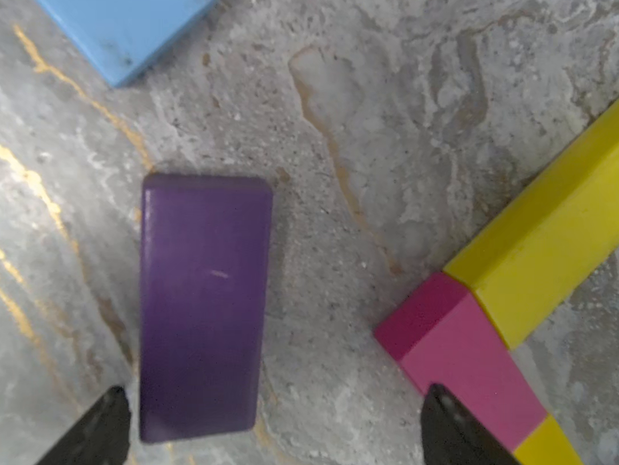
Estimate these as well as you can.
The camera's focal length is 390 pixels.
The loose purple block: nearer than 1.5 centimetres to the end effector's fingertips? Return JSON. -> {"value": false}
